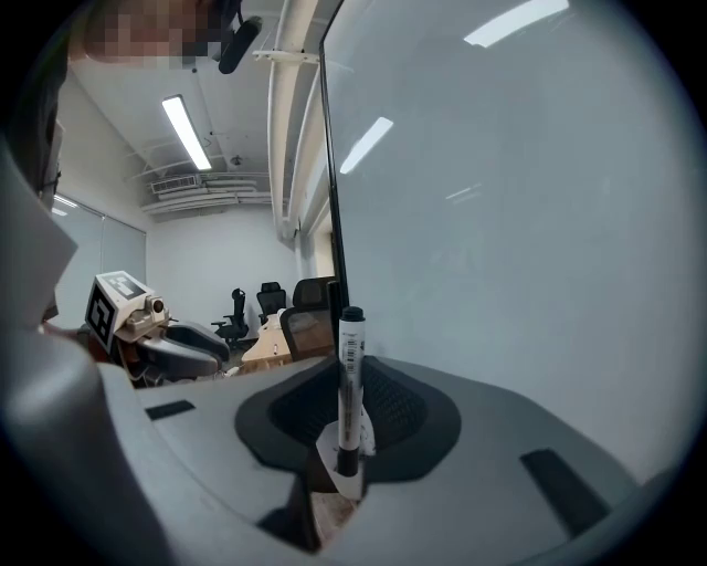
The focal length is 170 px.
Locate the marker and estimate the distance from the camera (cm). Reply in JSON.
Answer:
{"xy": [351, 381], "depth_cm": 10.2}

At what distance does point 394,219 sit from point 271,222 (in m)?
3.363

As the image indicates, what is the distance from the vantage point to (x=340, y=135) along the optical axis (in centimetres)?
15.3

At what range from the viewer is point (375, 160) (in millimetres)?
110

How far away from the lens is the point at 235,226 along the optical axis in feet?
8.526

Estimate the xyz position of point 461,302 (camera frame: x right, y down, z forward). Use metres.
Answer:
(0.048, 0.011, 0.067)

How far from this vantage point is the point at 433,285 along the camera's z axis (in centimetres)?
8.1

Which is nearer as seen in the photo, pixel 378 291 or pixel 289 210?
pixel 378 291

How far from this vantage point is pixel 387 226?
0.109 meters

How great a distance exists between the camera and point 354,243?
156 millimetres

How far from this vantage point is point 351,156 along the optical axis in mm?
139

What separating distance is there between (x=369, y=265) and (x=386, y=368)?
0.257ft

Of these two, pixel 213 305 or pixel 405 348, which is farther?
pixel 213 305

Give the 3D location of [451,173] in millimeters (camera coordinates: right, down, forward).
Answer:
(44, -47, 62)

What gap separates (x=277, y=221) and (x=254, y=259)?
3.241ft

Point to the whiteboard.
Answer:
(508,222)

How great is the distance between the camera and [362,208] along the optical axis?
134 millimetres

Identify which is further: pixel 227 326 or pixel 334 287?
pixel 227 326

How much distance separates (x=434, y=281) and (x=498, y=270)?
3.2 cm
